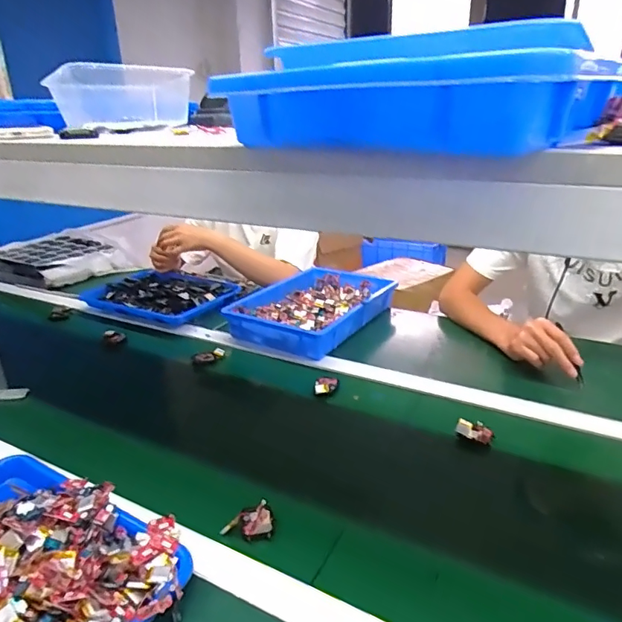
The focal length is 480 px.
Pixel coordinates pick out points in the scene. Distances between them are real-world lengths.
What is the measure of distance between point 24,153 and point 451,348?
75.2 centimetres

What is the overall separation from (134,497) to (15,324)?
0.761 metres

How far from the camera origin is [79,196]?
0.479 m

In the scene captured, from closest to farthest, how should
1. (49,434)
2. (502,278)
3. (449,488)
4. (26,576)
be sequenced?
(26,576) < (449,488) < (49,434) < (502,278)

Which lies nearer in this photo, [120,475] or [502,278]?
[120,475]

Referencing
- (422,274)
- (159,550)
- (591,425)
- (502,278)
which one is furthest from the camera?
(422,274)

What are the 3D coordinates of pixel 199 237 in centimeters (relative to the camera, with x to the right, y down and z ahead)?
(-26.0, -17.0, 112.1)

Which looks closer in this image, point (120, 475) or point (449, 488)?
point (449, 488)

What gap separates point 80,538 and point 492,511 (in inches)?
24.10

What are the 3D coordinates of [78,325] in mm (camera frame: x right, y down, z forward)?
(-513, 32, 1065)

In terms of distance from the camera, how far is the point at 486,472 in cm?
78.2

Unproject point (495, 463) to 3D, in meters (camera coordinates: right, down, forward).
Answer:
(0.299, 0.248, 0.783)

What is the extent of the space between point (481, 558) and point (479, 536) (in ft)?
0.101

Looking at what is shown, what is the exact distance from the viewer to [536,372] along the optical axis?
0.856 m

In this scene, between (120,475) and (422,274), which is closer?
(120,475)

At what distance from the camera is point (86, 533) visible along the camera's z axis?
464 mm

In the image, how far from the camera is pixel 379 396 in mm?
802

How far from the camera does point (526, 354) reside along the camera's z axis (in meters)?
0.807

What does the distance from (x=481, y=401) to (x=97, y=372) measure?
0.759 metres

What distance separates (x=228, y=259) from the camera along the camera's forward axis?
115.3cm

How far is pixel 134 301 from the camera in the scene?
3.566ft

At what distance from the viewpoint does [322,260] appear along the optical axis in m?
2.559

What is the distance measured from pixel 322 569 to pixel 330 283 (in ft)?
2.495
